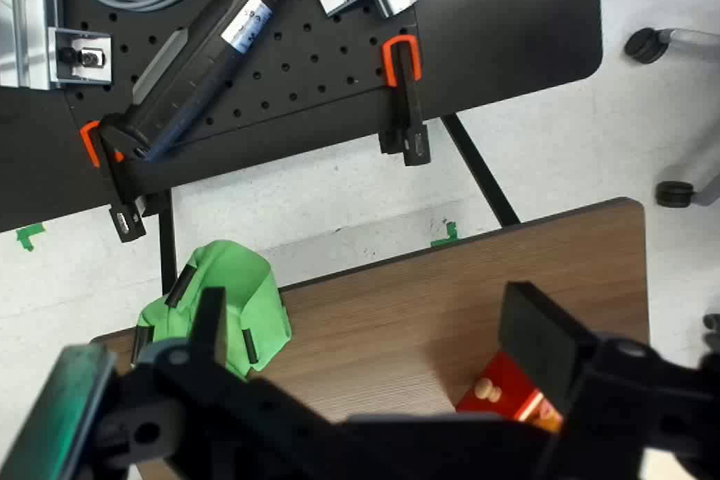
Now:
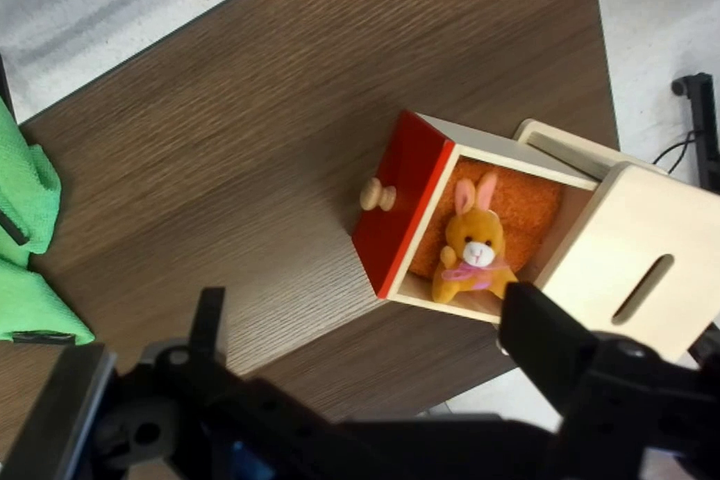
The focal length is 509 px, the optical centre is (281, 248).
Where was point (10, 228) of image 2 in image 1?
[251, 352]
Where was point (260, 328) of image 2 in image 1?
hidden
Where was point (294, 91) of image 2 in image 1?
[445, 310]
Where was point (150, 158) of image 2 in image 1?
[344, 328]
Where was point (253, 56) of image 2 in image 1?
[427, 286]
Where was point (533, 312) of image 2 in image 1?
on the gripper
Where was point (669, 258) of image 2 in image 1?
out of view
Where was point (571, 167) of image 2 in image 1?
hidden
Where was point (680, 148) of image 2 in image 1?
hidden
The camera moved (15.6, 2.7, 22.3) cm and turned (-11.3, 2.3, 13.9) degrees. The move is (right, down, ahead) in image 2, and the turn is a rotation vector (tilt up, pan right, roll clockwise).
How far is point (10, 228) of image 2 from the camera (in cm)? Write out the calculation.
In image 1: (251, 352)
Lens distortion: small
Without the rotation = (251, 352) rotated by (11.3, -2.3, -13.9) degrees = (245, 258)
Parallax in x = 245 − 10 = 235 px
Pixels from centre = 245 − 281 = -36 px
Depth = (focal length × move right − pixels from centre × move ahead) ÷ parallax = (509 × 15.6 − (-36) × 22.3) ÷ 235 = (7940.4 − (-802.8)) ÷ 235 = 8743.2 ÷ 235 = 37.2 cm
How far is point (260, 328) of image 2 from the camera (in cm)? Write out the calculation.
In image 1: hidden, so can't triangulate
Depth ≈ 48.5 cm
